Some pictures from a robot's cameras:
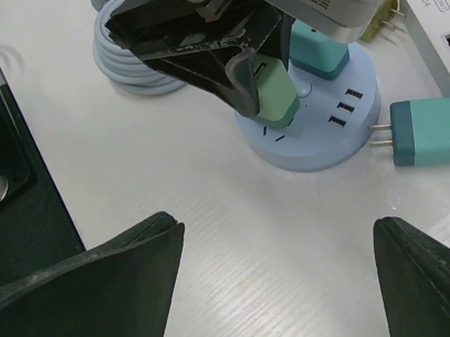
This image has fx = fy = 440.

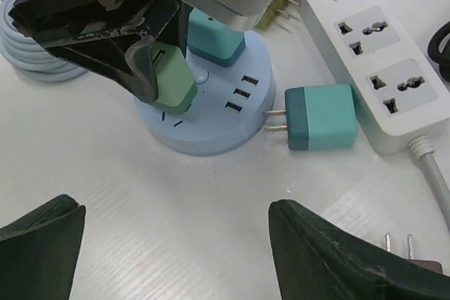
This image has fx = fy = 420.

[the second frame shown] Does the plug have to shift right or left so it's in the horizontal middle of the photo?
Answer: left
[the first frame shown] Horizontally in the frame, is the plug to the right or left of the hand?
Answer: right
